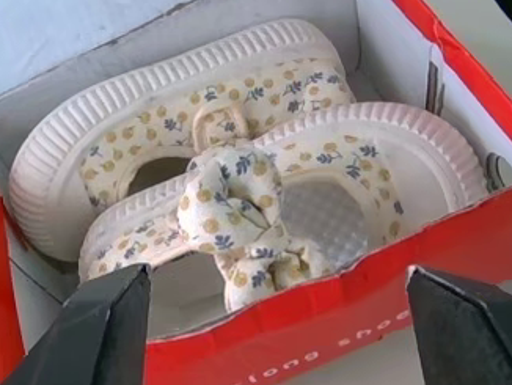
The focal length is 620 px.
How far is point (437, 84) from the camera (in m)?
0.260
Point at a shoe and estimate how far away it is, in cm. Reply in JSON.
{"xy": [129, 132], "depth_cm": 25.9}
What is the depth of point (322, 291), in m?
0.188
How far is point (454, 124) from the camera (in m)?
0.256
